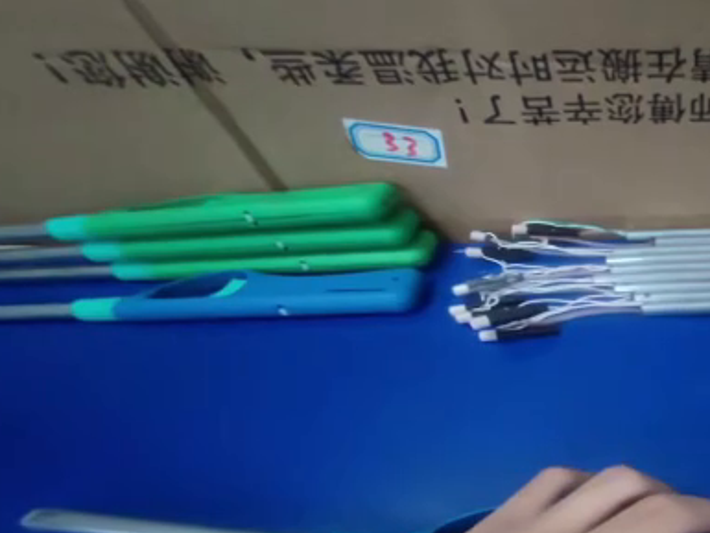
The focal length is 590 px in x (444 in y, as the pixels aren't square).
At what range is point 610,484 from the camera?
155mm

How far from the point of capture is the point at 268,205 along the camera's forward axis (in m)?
0.372

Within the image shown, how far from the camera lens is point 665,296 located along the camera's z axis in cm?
27.9

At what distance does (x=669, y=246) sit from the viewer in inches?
12.51

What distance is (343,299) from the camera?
346 mm

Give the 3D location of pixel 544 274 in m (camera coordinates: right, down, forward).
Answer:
(0.088, 0.000, 0.328)

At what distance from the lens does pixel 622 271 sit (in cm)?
31.0

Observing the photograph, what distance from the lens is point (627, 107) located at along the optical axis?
28.8cm

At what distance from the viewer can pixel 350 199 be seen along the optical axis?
35.3 centimetres

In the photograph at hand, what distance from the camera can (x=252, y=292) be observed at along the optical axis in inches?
14.59
